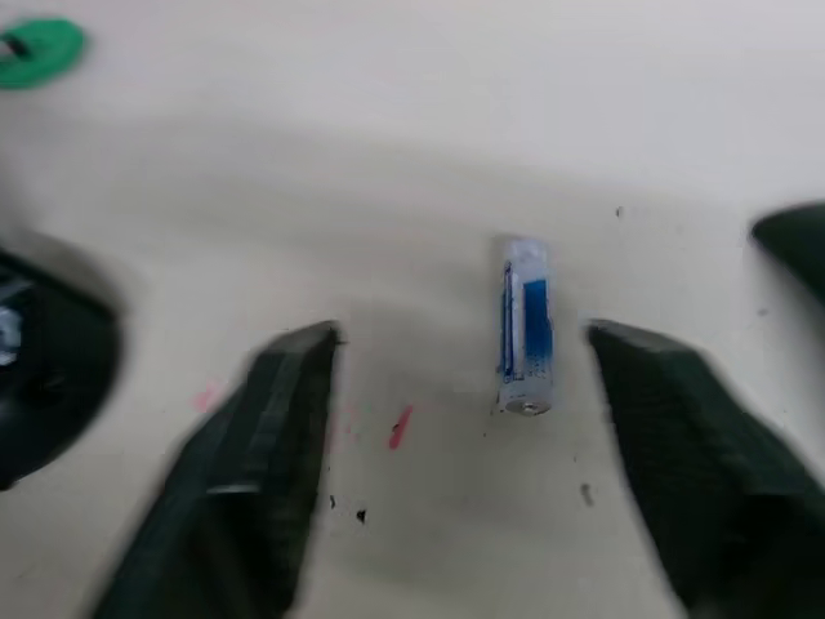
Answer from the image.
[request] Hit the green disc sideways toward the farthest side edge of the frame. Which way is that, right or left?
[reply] right
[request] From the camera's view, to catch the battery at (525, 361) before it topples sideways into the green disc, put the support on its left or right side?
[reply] left
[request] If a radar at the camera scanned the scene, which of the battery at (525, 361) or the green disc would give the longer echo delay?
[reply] the green disc
